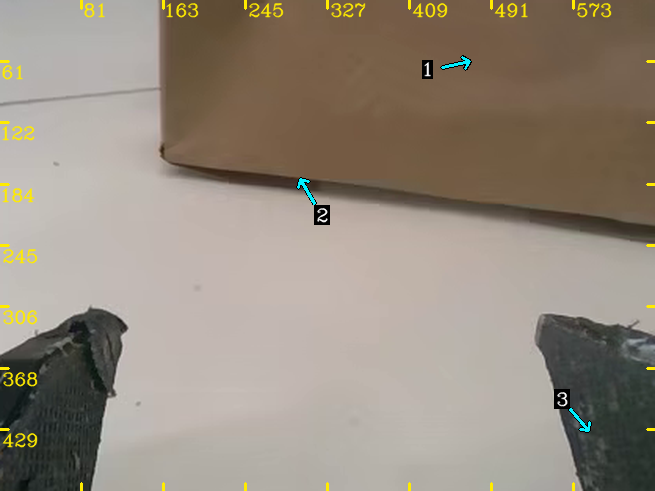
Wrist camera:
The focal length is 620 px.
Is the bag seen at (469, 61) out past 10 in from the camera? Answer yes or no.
No
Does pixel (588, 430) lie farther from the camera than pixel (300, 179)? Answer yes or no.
No
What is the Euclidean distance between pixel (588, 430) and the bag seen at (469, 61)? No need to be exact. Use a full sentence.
The segment joining pixel (588, 430) and the bag seen at (469, 61) has a length of 6 in.
